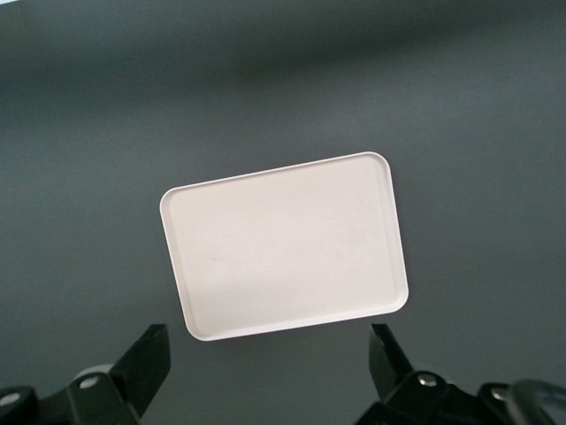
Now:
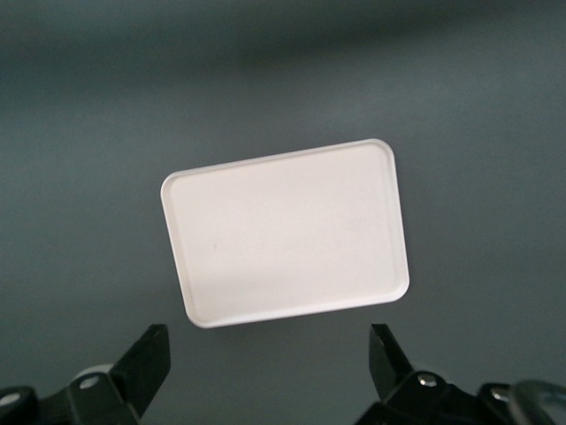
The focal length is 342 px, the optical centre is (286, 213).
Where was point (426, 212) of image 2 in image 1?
[424, 222]
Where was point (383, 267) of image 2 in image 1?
[382, 278]
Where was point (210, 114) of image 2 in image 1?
[208, 130]
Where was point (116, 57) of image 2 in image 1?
[115, 76]
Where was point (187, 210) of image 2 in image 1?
[186, 224]
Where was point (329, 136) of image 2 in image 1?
[325, 149]
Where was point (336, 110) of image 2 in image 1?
[332, 123]
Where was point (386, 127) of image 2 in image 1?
[382, 139]
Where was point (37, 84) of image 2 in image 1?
[39, 104]
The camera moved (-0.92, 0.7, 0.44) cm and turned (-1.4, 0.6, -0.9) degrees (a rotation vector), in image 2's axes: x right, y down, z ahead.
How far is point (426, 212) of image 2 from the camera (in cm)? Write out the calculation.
Same point in image 1: (424, 222)
Lens distortion: small
With the camera's turn undone = (424, 222) rotated by (1.4, -0.6, 0.9) degrees = (420, 216)
Shift in x = 420 - 426 = -6 px, too small to triangulate
Estimated depth ≈ 54.6 cm
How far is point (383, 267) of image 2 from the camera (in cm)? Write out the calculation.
Same point in image 1: (382, 278)
Lens distortion: small
With the camera's turn undone = (382, 278) rotated by (1.4, -0.6, 0.9) degrees = (377, 271)
Shift in x = 377 - 383 = -6 px, too small to triangulate
Estimated depth ≈ 56.1 cm
